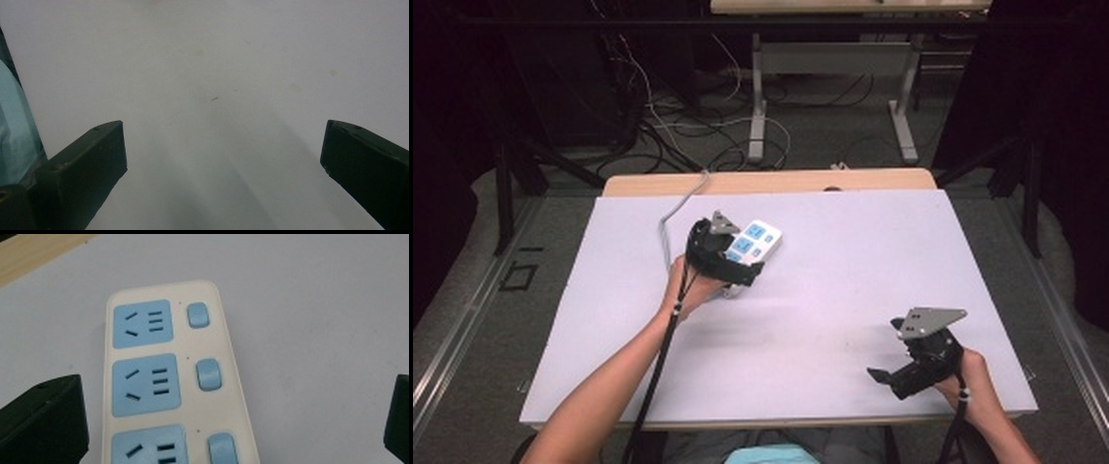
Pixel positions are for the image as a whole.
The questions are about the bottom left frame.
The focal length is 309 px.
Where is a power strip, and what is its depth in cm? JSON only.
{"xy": [175, 417], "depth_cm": 14.8}
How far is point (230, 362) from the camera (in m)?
0.17
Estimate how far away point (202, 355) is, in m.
0.17
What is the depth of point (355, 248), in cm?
25.2
